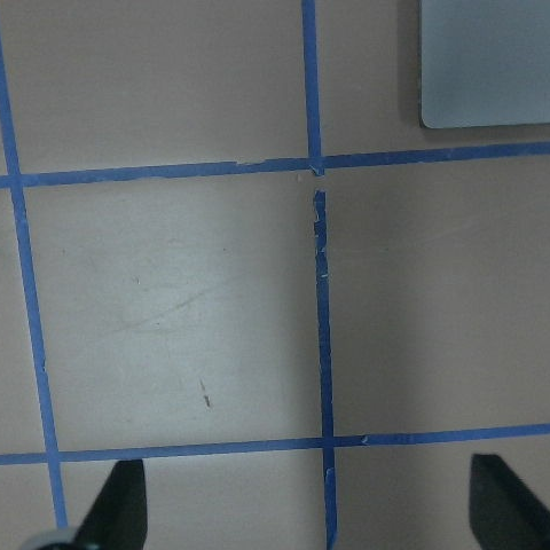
**If the camera wanted to lean toward the notebook seen at (524, 59), which way would it lean, left or right?**
right

**If I flick the notebook seen at (524, 59) sideways toward whichever left-or-right border of the image is closest, does it go right or left?**
right

